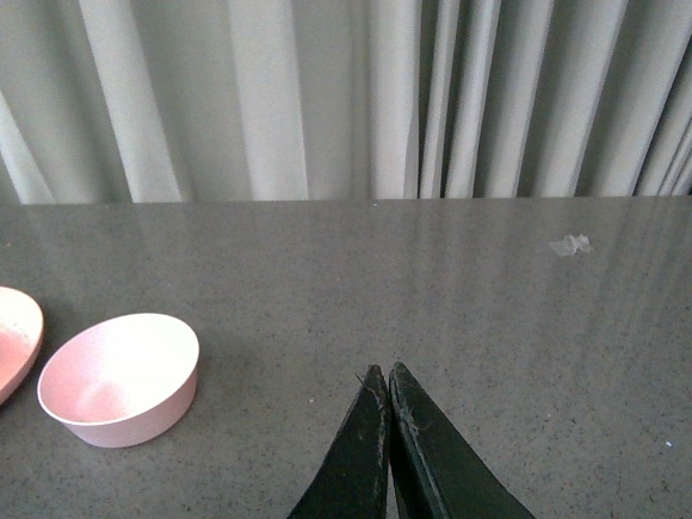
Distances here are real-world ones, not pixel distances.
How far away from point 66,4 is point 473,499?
749mm

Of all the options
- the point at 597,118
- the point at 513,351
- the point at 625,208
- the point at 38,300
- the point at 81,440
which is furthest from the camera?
the point at 625,208

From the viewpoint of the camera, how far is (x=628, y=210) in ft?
2.338

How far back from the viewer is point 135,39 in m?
0.606

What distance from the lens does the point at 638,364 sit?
430 mm

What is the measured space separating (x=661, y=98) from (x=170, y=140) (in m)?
0.676

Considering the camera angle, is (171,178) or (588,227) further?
(171,178)

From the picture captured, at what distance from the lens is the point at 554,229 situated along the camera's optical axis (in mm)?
660

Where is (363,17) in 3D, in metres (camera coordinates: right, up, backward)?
(0.022, 0.303, -0.598)

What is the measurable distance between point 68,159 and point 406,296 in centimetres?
54.9

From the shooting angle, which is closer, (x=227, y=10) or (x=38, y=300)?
(x=38, y=300)

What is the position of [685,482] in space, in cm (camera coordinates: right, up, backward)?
(24.1, -15.8, -32.9)

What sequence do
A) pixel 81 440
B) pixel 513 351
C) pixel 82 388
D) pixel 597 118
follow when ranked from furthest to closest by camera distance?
pixel 597 118 → pixel 513 351 → pixel 82 388 → pixel 81 440

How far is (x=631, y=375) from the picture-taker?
419mm

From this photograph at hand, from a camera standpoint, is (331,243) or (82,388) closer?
(82,388)

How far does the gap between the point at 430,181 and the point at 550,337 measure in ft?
1.050

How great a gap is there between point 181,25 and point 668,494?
706 millimetres

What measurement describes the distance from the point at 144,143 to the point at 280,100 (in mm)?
211

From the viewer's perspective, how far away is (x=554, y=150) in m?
0.690

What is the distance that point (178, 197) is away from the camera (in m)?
0.739

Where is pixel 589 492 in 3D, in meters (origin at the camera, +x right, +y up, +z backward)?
(0.170, -0.162, -0.323)

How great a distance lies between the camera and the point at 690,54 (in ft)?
1.985

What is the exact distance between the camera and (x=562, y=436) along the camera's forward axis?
1.191 ft
